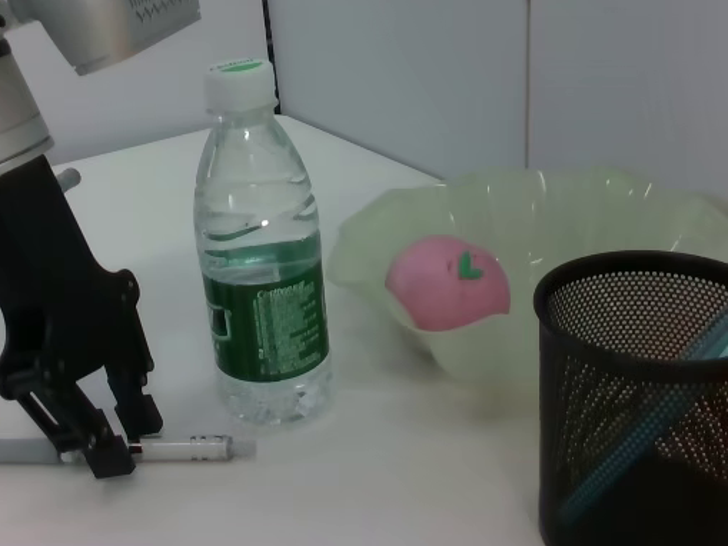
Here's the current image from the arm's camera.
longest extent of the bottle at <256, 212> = 18 cm
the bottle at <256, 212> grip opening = 6 cm
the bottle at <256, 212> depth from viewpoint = 39 cm
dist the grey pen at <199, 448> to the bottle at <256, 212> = 12 cm
